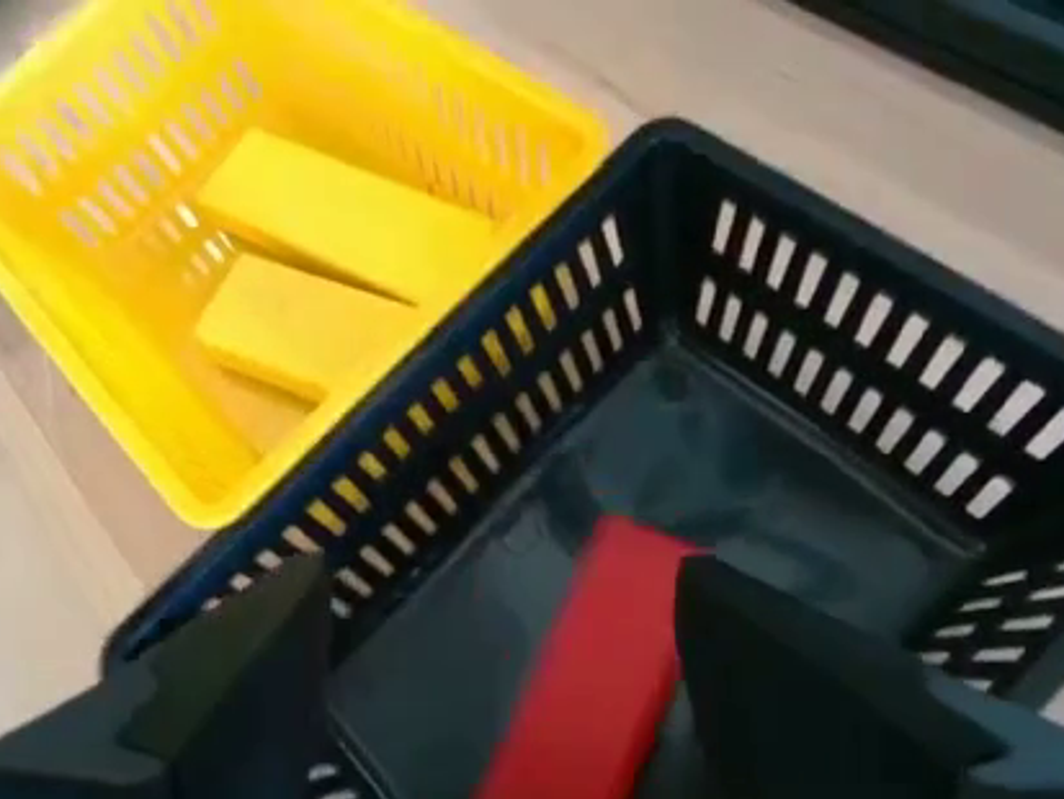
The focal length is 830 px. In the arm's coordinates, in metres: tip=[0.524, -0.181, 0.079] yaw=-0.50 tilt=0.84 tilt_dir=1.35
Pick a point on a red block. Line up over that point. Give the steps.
Red block: at (583, 681)
Where the gripper would land: (573, 680)
Offset right in the picture: about 0.002 m
Offset up in the picture: about 0.000 m
Picture right, in the arm's axes = (cos(yaw), sin(yaw)) = (cos(-0.50), sin(-0.50)) = (0.878, -0.479)
Picture up, in the arm's axes = (-sin(yaw), cos(yaw)) = (0.479, 0.878)
Move = offset right * picture right + offset up * picture up = 0.002 * (0.878, -0.479) + 0.000 * (0.479, 0.878) = (0.002, -0.001) m
Goal = tip + move = (0.524, -0.181) + (0.002, -0.001) = (0.526, -0.182) m
Distance to move = sqrt(0.002^2 + (-0.001)^2) = 0.002 m
Already lined up (within 0.02 m)? 0.002 < 0.02, so yes
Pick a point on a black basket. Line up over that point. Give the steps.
Black basket: at (892, 416)
Where the gripper would land: (573, 680)
Offset right in the picture: about 0.068 m
Offset up in the picture: about 0.050 m
Picture right, in the arm's axes = (cos(yaw), sin(yaw)) = (cos(-0.50), sin(-0.50)) = (0.878, -0.479)
Picture up, in the arm's axes = (-sin(yaw), cos(yaw)) = (0.479, 0.878)
Move = offset right * picture right + offset up * picture up = 0.068 * (0.878, -0.479) + 0.050 * (0.479, 0.878) = (0.084, 0.011) m
Goal = tip + move = (0.524, -0.181) + (0.084, 0.011) = (0.608, -0.170) m
Distance to move = sqrt(0.084^2 + 0.011^2) = 0.085 m
Already lined up (within 0.02 m)? 0.085 >= 0.02, so no
